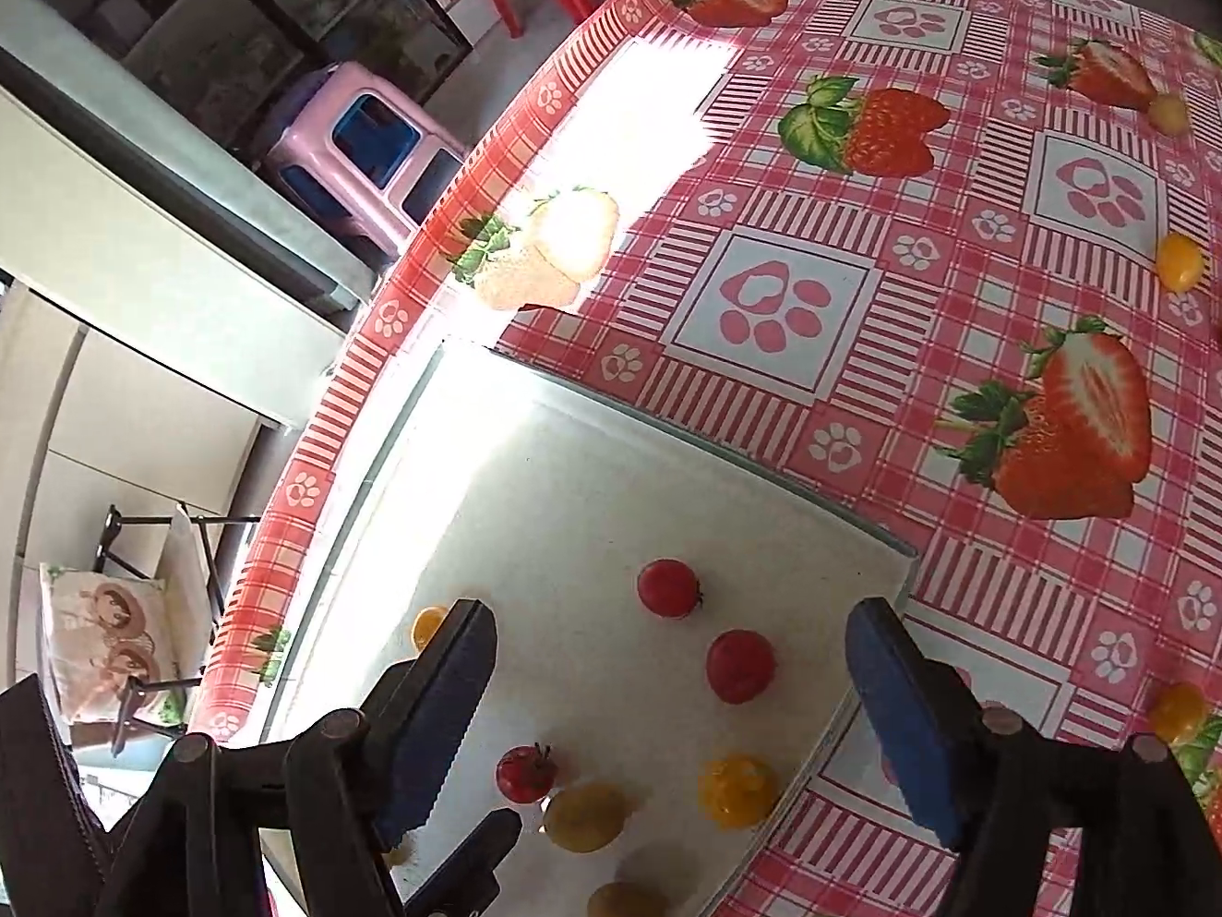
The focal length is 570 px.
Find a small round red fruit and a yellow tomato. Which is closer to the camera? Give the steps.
Small round red fruit: pixel (664, 586), depth ≈ 18.5 cm
Yellow tomato: pixel (736, 786), depth ≈ 15.2 cm
Compare the depths: 15.2 < 18.5
Closer to the camera: yellow tomato
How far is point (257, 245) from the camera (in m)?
0.951
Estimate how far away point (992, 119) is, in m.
0.217
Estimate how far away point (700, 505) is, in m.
0.205
